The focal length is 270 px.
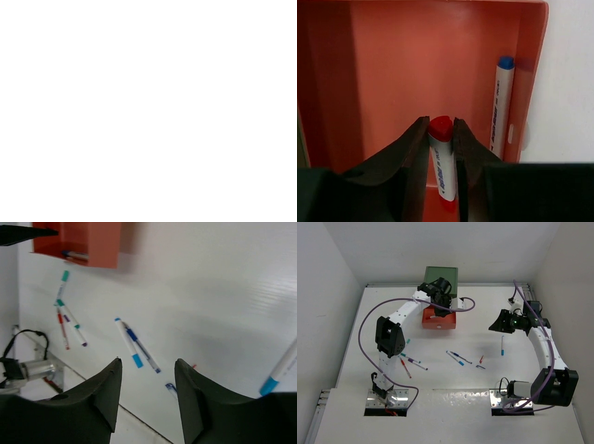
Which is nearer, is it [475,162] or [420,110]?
[475,162]

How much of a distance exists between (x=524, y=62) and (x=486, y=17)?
44 millimetres

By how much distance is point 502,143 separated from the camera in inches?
8.67

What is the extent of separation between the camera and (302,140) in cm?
16.4

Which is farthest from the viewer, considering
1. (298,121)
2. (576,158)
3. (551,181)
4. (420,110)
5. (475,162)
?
(576,158)

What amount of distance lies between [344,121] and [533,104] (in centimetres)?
18.8

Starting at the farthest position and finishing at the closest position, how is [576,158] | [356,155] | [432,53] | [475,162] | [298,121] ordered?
[576,158], [356,155], [432,53], [298,121], [475,162]

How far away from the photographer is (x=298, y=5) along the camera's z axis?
0.558 ft

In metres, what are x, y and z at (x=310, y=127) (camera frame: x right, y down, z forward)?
(-0.118, 0.014, 0.238)

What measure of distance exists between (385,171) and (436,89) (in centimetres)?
14.2

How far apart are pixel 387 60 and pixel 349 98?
0.051 metres

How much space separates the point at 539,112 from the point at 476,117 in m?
0.097

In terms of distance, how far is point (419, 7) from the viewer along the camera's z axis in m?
0.185

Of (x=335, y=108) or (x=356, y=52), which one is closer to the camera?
(x=356, y=52)

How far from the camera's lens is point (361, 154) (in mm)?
257

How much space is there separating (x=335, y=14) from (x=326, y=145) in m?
0.121

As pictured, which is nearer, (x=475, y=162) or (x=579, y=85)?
(x=475, y=162)

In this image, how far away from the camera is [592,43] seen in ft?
0.788

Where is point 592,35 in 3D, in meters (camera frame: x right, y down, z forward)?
(0.135, -0.070, 0.237)

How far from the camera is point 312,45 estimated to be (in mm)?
209

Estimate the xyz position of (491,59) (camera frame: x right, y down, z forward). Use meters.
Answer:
(0.034, -0.039, 0.196)

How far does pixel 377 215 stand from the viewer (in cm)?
5.6

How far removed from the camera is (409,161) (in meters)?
0.087
